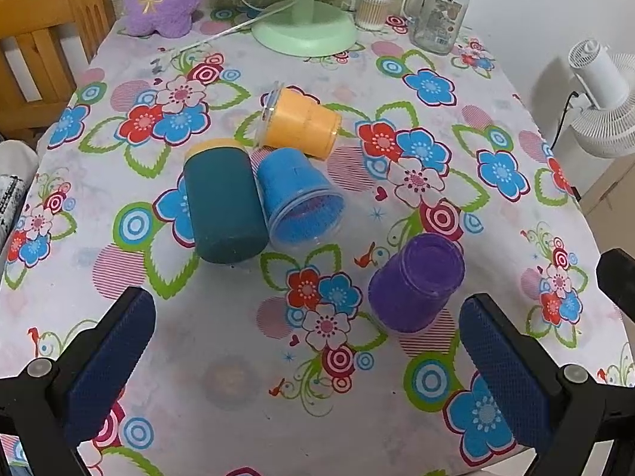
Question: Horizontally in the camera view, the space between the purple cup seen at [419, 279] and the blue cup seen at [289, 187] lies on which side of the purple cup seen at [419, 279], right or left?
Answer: left

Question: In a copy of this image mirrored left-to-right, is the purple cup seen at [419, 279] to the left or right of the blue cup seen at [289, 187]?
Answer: left

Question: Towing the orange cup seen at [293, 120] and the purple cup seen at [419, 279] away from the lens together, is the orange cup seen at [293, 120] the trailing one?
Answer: no

